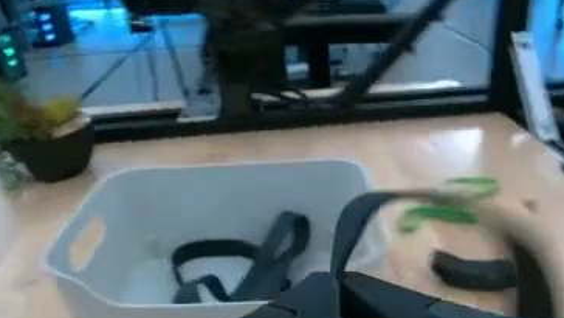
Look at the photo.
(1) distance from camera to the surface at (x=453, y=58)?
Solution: 307.8 centimetres
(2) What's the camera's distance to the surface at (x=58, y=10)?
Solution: 412.5 centimetres
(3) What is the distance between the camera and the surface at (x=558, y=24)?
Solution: 381.3 centimetres
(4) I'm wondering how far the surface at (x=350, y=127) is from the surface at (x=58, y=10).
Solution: 410.0 centimetres
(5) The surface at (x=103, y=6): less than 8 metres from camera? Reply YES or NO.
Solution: YES
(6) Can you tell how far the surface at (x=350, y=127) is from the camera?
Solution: 66.8 centimetres
